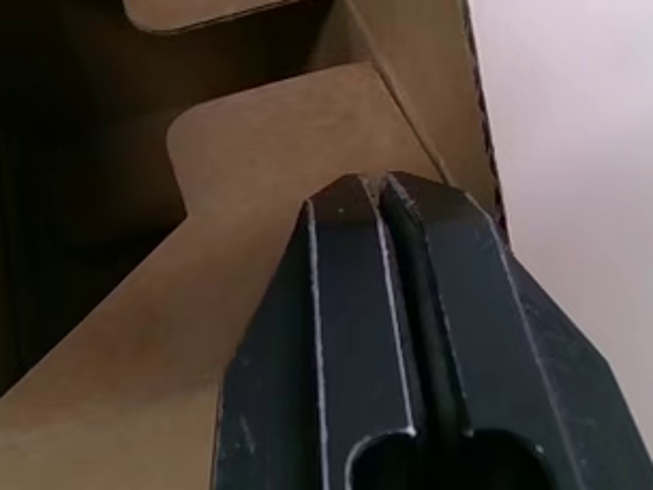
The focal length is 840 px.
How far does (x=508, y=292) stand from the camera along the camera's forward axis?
0.070 metres

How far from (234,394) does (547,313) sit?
0.086 feet

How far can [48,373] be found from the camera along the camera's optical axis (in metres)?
0.094

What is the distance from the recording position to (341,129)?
4.43 inches

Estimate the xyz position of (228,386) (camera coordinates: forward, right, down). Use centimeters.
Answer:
(6.6, -0.8, 1.1)

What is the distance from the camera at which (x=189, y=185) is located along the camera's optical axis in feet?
0.357

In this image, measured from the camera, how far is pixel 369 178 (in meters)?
0.108

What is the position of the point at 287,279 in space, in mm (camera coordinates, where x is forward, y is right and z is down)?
(76, -4, 3)

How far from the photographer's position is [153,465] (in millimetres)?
105

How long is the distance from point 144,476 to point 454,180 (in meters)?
0.054

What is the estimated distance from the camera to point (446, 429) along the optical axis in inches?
2.43

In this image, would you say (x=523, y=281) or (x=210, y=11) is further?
(x=210, y=11)

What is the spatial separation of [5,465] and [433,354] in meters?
0.053

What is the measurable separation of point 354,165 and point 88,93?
0.072m

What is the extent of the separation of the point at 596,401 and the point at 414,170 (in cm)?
5.2

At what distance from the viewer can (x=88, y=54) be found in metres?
0.154

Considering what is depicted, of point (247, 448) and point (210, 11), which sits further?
point (210, 11)

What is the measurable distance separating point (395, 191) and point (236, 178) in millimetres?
25

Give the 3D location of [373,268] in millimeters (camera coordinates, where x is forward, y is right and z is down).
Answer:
(73, 4, 2)

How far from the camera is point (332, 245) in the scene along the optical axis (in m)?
0.078
